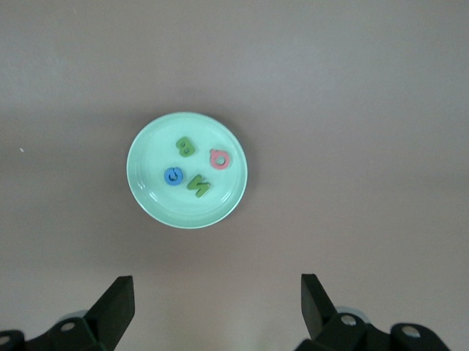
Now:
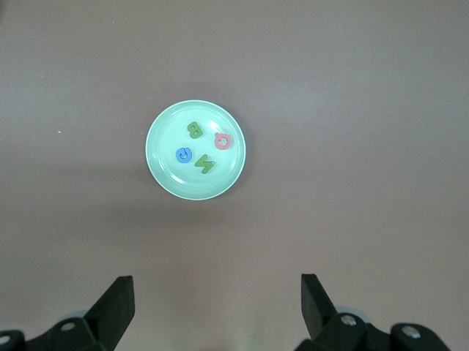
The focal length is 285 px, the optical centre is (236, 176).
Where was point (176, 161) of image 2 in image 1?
[164, 183]
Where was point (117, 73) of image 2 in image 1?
[86, 77]
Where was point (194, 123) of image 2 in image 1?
[184, 138]
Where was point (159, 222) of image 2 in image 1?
[149, 250]
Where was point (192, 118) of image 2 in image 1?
[182, 132]
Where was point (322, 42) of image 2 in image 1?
[342, 35]
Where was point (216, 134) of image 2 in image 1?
[211, 151]
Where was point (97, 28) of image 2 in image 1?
[55, 19]
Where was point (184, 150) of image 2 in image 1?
[173, 170]
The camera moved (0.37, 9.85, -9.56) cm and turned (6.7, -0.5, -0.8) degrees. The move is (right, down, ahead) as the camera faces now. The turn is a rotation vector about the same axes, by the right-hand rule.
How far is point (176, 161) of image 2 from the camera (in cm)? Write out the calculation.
Same point in image 1: (164, 183)
Lens distortion: small
With the camera's turn undone = (164, 183) rotated by (-6.7, 0.5, 0.8) degrees = (166, 216)
Shift in y = 216 - 161 = 55 px
Pixels from centre = 216 - 176 = 40 px
Depth = (focal length * move down - pixels from centre * move ahead) / shift = (285 * 9.85 - 40 * (-9.56)) / 55 = (2807.25 - (-382.4)) / 55 = 3189.65 / 55 = 58.0 cm
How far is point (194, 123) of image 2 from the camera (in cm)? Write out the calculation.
Same point in image 1: (184, 138)
Lens distortion: small
With the camera's turn undone = (184, 138) rotated by (-6.7, 0.5, 0.8) degrees = (187, 171)
Shift in y = 171 - 123 = 48 px
Pixels from centre = 171 - 176 = -5 px
Depth = (focal length * move down - pixels from centre * move ahead) / shift = (285 * 9.85 - (-5) * (-9.56)) / 48 = (2807.25 - 47.8) / 48 = 2759.45 / 48 = 57.5 cm
